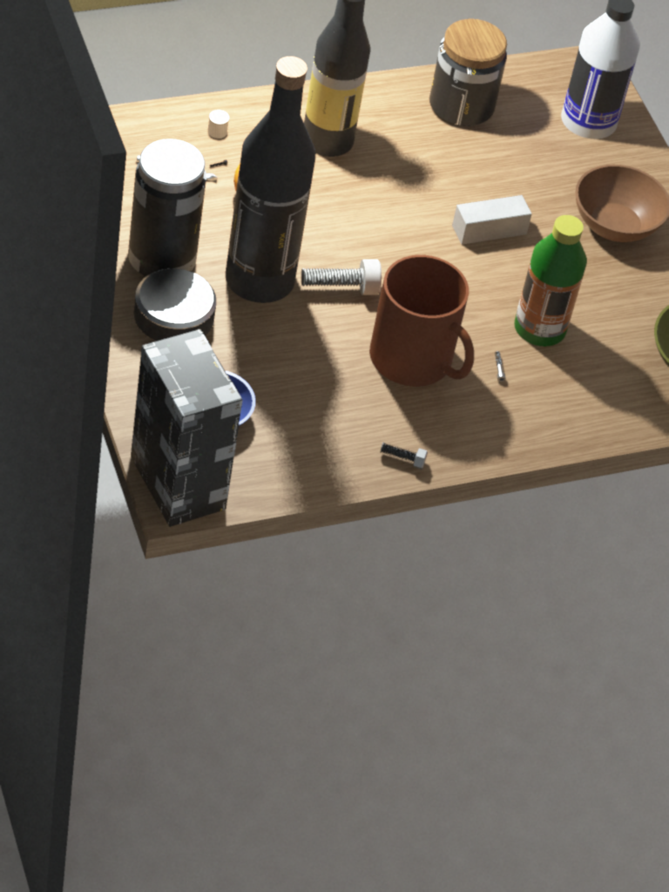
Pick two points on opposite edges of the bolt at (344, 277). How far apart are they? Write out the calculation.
Actual span ≈ 8.5 cm
Edge pixels: (300, 277), (381, 277)
Apparent span = 381 - 300 = 81 px
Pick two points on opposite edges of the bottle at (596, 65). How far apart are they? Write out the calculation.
Actual span ≈ 6.4 cm
Edge pixels: (576, 60), (631, 75)
Apparent span = √((631 - 576)² + (75 - 60)²) = 57 px
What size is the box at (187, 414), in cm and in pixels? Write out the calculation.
Actual span ≈ 19.7 cm
Edge pixels: (177, 523), (196, 330)
Apparent span = √((196 - 177)² + (523 - 330)²) = 194 px
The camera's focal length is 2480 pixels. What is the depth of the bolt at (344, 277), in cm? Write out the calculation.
Distance from the camera = focal length · actual span / apparent span = 2480 · 8.5 / 81 = 260.2 cm
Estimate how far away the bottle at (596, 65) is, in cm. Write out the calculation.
Distance from the camera = focal length · actual span / apparent span = 2480 · 6.4 / 57 = 278.5 cm
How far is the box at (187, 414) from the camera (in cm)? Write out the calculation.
Distance from the camera = focal length · actual span / apparent span = 2480 · 19.7 / 194 = 251.8 cm
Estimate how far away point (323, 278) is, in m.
2.65
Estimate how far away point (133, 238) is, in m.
2.62
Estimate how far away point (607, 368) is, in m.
2.65
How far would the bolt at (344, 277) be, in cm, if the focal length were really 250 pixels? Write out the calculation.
Distance from the camera = focal length · actual span / apparent span = 250 · 8.5 / 81 = 26.2 cm
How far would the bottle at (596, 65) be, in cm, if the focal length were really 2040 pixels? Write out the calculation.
Distance from the camera = focal length · actual span / apparent span = 2040 · 6.4 / 57 = 229.1 cm
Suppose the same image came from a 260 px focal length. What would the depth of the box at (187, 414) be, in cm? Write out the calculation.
Distance from the camera = focal length · actual span / apparent span = 260 · 19.7 / 194 = 26.4 cm
